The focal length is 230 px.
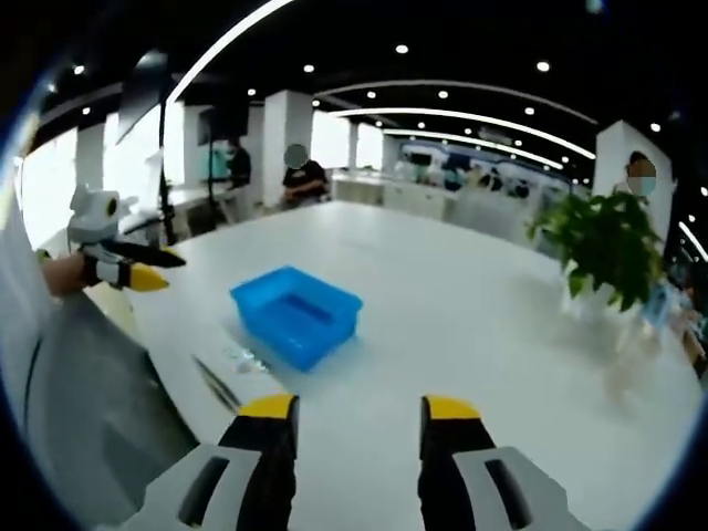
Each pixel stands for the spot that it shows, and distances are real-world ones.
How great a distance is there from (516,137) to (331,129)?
404.9 cm

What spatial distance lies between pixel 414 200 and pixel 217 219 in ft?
7.09

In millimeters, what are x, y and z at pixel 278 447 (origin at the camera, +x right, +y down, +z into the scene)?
(-27, 56, 62)

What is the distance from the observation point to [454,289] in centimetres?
47.9

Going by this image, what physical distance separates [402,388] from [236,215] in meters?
2.37

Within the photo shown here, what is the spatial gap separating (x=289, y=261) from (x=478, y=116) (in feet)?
15.39

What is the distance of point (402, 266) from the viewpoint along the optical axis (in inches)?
22.22

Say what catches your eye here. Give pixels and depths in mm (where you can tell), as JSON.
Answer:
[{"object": "container", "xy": [297, 313], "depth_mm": 366}, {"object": "potted plant", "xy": [603, 249]}]

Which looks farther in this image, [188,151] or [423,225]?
[188,151]

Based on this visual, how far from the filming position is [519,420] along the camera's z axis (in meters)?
0.20

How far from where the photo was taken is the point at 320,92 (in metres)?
3.09

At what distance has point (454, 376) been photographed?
0.887 ft

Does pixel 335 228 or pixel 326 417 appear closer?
pixel 326 417

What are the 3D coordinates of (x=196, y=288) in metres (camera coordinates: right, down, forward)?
(-0.338, 0.011, 0.407)

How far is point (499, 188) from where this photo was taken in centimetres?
397.0

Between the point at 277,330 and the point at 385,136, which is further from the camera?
the point at 385,136

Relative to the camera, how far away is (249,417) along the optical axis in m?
0.08

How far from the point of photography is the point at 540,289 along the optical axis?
50.9cm
